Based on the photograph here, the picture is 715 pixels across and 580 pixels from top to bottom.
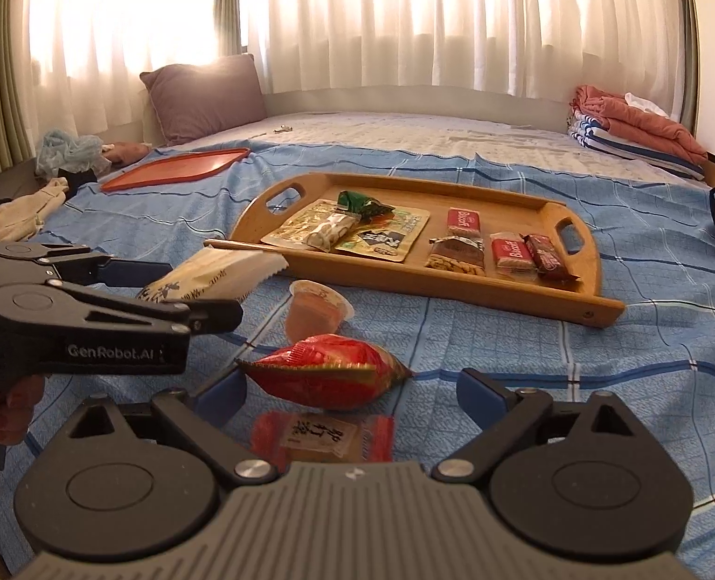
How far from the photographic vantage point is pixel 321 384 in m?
0.132

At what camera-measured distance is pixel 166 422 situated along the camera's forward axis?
0.230 feet

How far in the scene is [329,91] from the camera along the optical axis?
1.538 metres

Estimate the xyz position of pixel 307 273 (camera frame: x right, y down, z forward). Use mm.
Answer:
(-42, -14, 294)

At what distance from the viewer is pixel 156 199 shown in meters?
0.531

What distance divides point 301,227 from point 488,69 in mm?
1397

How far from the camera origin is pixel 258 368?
0.127m

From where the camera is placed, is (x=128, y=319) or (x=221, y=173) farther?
(x=221, y=173)

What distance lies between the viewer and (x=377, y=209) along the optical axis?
15.00 inches

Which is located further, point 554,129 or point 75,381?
point 554,129

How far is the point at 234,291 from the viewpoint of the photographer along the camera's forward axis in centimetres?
17.8

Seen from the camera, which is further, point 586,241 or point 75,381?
point 586,241

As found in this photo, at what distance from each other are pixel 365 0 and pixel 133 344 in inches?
69.01

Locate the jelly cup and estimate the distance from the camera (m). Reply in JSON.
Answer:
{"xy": [318, 310], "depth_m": 0.223}

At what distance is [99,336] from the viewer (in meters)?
0.094

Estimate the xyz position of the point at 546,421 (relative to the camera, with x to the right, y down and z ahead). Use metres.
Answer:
(0.049, 0.034, 0.076)

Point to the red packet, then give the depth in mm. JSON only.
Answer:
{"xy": [328, 368], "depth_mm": 129}

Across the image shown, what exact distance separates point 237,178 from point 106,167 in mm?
710

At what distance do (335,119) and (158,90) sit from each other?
2.586ft
